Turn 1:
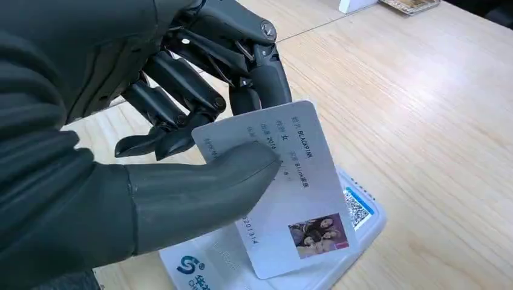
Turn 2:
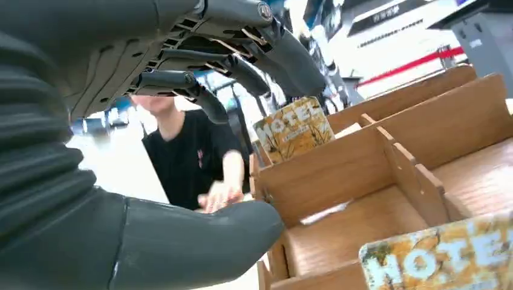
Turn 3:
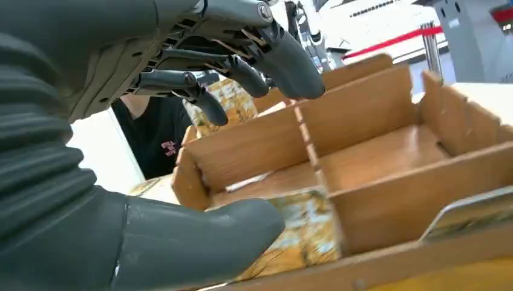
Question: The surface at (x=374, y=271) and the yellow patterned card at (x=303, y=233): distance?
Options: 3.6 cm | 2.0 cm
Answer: 3.6 cm

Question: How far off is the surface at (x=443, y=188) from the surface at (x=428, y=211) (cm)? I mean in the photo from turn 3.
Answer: 1.5 cm

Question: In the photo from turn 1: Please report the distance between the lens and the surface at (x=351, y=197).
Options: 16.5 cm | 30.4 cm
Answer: 16.5 cm

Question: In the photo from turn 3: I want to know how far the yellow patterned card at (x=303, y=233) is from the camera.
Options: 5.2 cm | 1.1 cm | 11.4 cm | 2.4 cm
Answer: 11.4 cm

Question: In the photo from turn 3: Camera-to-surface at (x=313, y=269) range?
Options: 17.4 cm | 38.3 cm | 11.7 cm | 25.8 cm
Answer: 11.7 cm

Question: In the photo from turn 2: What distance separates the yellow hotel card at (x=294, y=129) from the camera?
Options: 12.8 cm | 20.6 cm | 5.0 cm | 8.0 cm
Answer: 20.6 cm

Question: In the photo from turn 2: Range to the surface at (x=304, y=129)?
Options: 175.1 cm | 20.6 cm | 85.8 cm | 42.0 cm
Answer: 20.6 cm

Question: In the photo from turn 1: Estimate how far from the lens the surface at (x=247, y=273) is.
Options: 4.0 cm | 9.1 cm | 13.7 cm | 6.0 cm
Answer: 13.7 cm

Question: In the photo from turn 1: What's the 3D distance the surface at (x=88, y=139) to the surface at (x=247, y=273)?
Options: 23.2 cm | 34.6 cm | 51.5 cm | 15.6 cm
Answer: 15.6 cm

